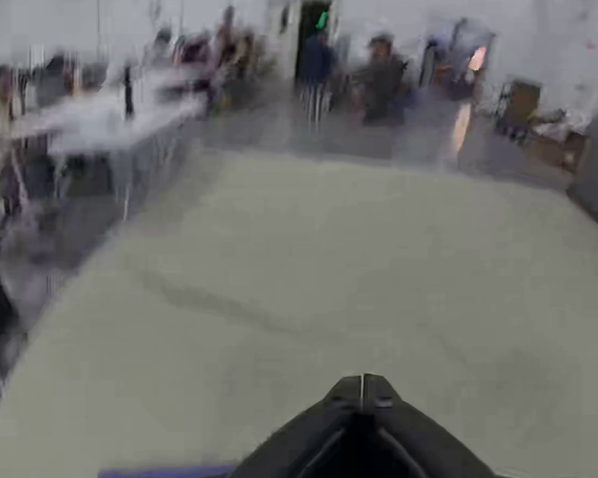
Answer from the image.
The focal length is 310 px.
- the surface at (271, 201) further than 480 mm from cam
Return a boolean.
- true
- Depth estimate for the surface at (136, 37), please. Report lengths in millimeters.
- about 5661 mm
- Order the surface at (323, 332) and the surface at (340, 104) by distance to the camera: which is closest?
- the surface at (323, 332)
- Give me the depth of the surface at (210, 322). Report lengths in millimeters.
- about 643 mm
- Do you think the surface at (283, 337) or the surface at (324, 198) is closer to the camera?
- the surface at (283, 337)
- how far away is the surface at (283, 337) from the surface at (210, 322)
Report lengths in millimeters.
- about 166 mm
